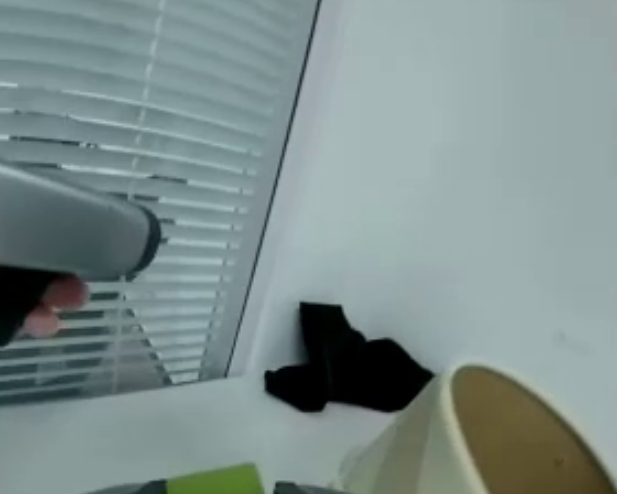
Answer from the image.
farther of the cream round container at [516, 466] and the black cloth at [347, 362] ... black cloth
